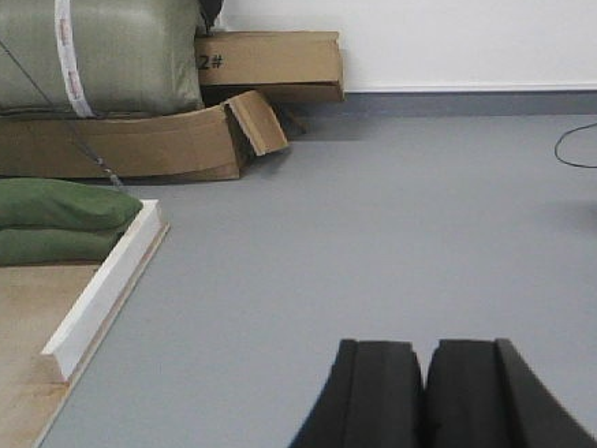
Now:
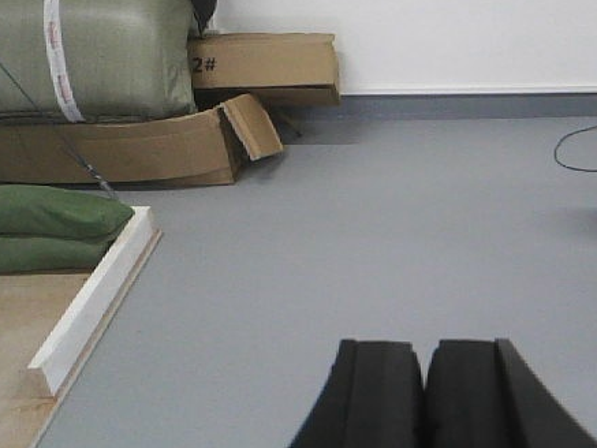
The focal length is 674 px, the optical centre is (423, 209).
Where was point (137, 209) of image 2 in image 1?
[145, 203]
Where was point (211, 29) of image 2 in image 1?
[217, 27]
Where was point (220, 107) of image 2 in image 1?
[227, 103]
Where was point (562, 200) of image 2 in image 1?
[562, 194]
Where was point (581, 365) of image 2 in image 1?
[578, 353]
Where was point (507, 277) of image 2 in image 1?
[507, 269]
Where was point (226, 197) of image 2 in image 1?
[232, 191]
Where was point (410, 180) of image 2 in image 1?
[413, 176]
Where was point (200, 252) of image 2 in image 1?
[207, 244]
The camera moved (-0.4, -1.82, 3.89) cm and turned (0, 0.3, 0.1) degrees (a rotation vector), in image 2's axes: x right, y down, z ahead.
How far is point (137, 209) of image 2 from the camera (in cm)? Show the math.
Match in image 1: (145, 203)
Lens distortion: small
Corrected for the turn = (145, 203) rotated by (0, -0.3, -0.1) degrees = (141, 203)
Parallax in y = 203 - 209 = -6 px, too small to triangulate
Depth ~ 184.6 cm
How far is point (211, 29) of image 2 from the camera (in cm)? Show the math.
Match in image 1: (217, 27)
Lens distortion: small
Corrected for the turn = (217, 27) rotated by (0, -0.3, -0.1) degrees = (213, 27)
Parallax in x = 213 - 211 = 2 px, too small to triangulate
Depth ~ 249.1 cm
